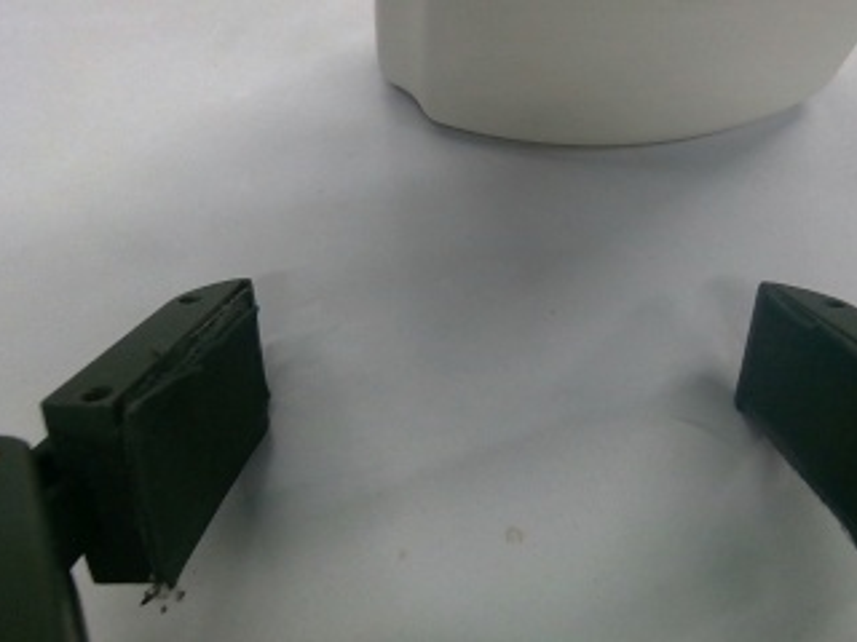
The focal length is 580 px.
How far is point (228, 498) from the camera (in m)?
0.095
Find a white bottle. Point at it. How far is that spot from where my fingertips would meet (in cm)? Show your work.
Where the fingertips would meet: pixel (518, 331), depth ≈ 11.2 cm
White bottle: pixel (574, 73), depth ≈ 10.8 cm
Ahead = object depth - fingertip depth = 10.8 - 11.2 = -0.4 cm
Right of the fingertips ≈ 1.0 cm
Down from the fingertips ≈ -4.8 cm
Total distance = sqrt(ahead^2 + right^2 + down^2) = sqrt((-0.4)^2 + 1.0^2 + (-4.8)^2) = 4.9 cm
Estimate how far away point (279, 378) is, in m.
0.104
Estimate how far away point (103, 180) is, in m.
0.120
